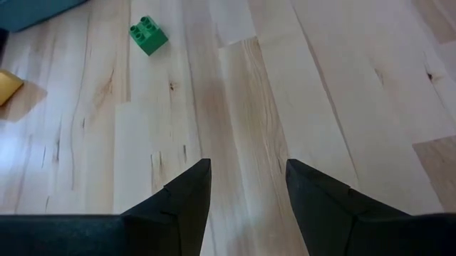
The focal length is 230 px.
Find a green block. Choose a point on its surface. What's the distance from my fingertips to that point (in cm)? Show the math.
Where the fingertips would meet: at (251, 170), depth ≈ 11.0 cm
Green block: at (146, 33), depth ≈ 26.9 cm
Ahead = object depth - fingertip depth = 26.9 - 11.0 = 15.9 cm
Right of the fingertips ≈ -10.8 cm
Down from the fingertips ≈ -13.3 cm
Total distance = √(ahead² + right² + down²) = √(15.9² + (-10.8)² + (-13.3)²) = 23.4 cm
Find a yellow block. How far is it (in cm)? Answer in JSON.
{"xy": [11, 82], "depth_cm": 31.5}
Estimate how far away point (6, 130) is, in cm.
30.8
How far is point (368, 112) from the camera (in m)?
0.185
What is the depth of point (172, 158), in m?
0.223
